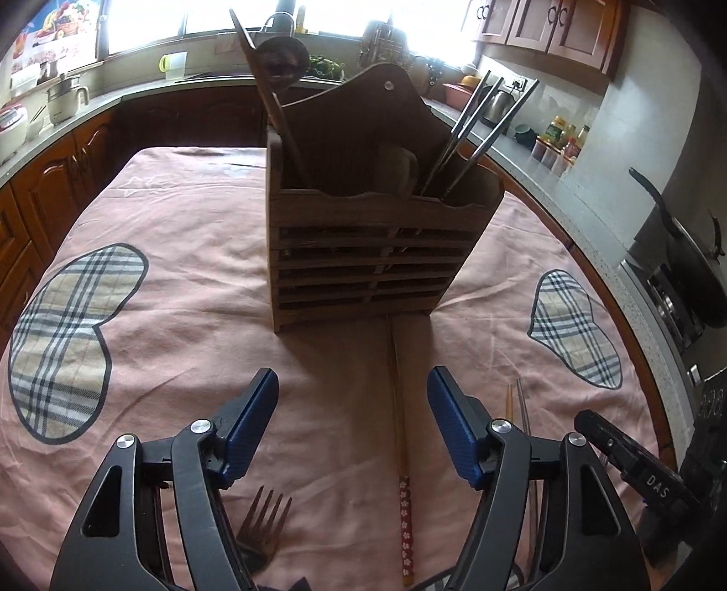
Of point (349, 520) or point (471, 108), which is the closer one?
point (349, 520)

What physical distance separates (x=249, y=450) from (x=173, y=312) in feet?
0.515

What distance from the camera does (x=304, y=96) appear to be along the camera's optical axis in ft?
3.020

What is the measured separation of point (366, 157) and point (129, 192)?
0.336 m

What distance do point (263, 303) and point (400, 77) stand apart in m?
0.195

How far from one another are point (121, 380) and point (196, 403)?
6.4 cm

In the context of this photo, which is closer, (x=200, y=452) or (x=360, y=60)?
(x=200, y=452)

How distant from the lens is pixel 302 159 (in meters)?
0.156

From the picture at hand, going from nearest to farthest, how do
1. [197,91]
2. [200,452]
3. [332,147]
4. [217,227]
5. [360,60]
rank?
[200,452] → [332,147] → [217,227] → [197,91] → [360,60]

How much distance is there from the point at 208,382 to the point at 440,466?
0.539 ft

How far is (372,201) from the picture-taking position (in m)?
0.140

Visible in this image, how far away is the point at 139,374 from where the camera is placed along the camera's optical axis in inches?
5.63

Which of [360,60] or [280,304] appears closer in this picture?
[280,304]

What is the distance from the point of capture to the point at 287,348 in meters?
0.194

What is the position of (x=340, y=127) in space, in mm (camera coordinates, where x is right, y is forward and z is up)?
(-13, 155, 106)

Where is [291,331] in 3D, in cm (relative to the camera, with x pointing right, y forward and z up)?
(-5.3, 20.3, -2.7)

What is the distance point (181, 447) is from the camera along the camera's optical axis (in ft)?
0.190

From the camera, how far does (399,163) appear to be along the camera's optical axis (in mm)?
142

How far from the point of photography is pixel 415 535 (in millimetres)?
124

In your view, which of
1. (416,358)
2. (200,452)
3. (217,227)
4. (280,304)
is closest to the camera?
(200,452)

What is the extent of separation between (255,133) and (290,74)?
114.1 cm

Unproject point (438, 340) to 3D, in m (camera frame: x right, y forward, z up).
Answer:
(0.064, 0.231, -0.038)

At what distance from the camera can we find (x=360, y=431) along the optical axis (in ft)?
0.548
